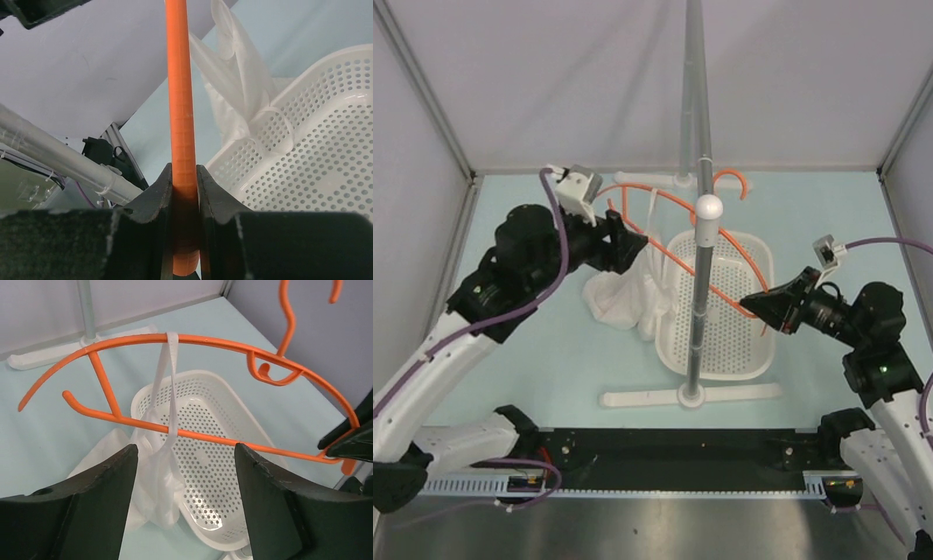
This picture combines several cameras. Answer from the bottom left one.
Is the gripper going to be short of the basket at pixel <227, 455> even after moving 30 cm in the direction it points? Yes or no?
no
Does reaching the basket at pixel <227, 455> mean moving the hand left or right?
right
